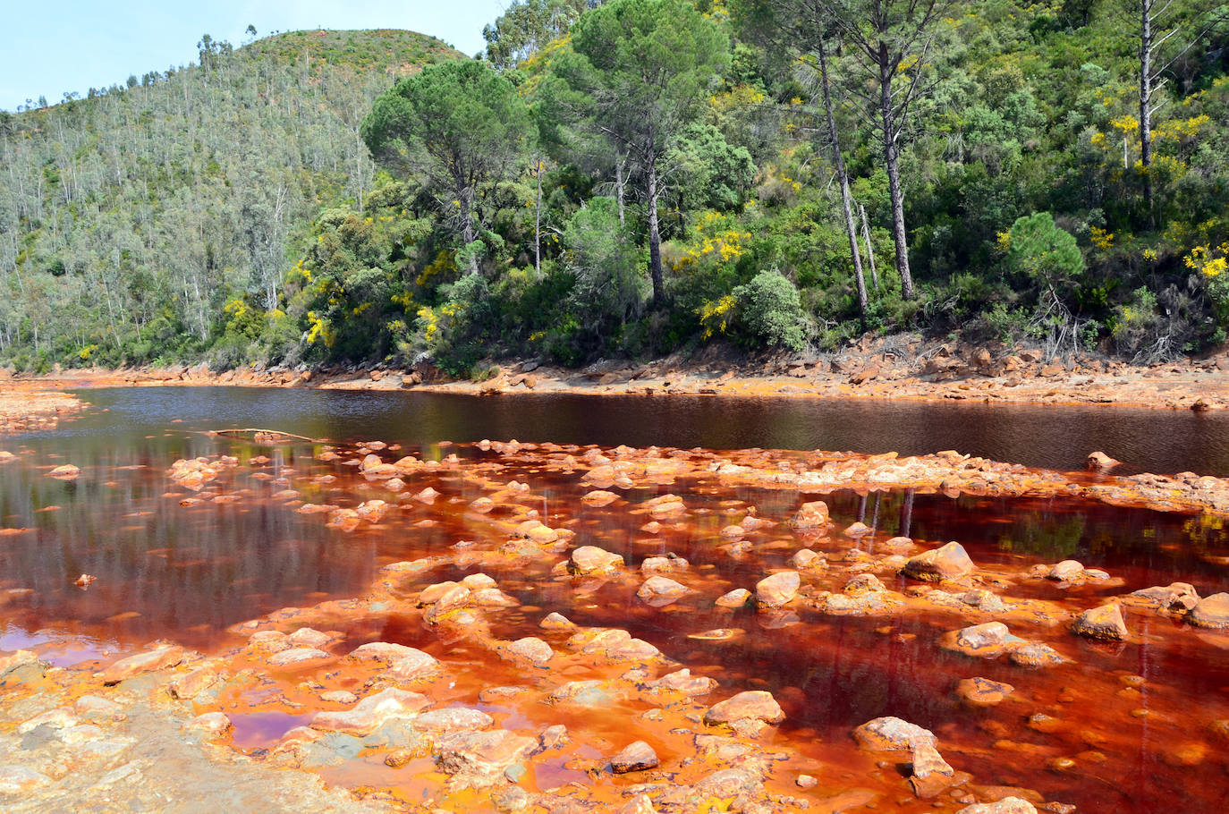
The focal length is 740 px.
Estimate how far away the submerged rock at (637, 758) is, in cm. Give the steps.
Endpoints: (610, 761), (655, 752)
Real span ≈ 34.3 cm
Apparent span = sqrt((655 - 610)^2 + (761 - 752)^2) = 46 px
Distance from the camera = focal length * real span / apparent span = 740 * 34.3 / 46 = 551.8 cm
